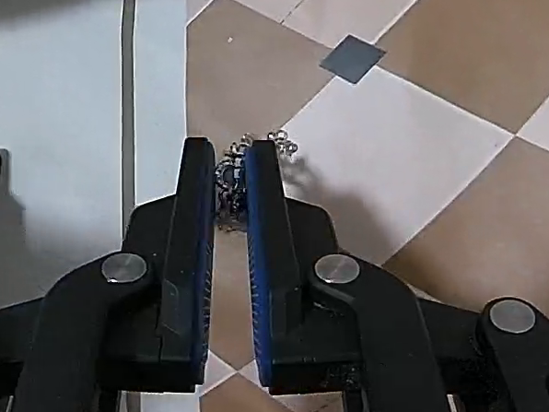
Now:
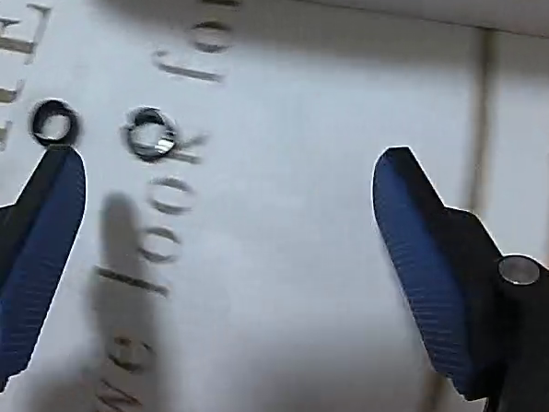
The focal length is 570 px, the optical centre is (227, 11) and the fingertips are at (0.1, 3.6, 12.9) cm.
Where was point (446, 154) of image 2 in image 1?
[111, 52]
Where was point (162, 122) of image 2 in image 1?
out of view
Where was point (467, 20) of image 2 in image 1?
out of view
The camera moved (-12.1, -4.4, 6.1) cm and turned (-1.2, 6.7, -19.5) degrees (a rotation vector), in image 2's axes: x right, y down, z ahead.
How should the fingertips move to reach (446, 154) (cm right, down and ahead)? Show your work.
Same point in image 1: (111, 52)
Lens distortion: large, but it has little effect on this depth
Without the rotation = (111, 52) rotated by (1.2, -6.7, 19.5) degrees = (36, -12)
Shift in x = 36 - 446 = -410 px
Pixels from centre = 36 - 227 = -191 px
Depth = (focal length * move right - pixels from centre * move ahead) / shift = (570 * (-12.1) - (-191) * 6.1) / (-410) = (-6897 - (-1165.1)) / (-410) = -5731.9 / (-410) = 14.0 cm
Right of the camera ≈ 5.8 cm
Down from the camera ≈ 3.8 cm
From the fingertips = (right, down, depth) - fingertips = (5.8, 3.8, 14.0) - (0.1, 3.6, 12.9) = (5.7, 0.2, 1.1) cm
Between the fingers? no
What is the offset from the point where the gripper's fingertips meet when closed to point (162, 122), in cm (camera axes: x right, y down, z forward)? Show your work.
Same point in image 1: out of view, so can't triangulate
Depth by eye ≈ 14.5 cm
Right of the camera = (x - centre x) * depth / focal length = (162 - 227) * 14.5 / 570 = -1.7 cm
Down from the camera = (y - centre y) * depth / focal length = (122 - 11) * 14.5 / 570 = 2.8 cm
From the fingertips = (right, down, depth) - fingertips = (-1.7, 2.8, 14.5) - (0.1, 3.6, 12.9) = (-1.8, -0.8, 1.6) cm
Between the fingers? no
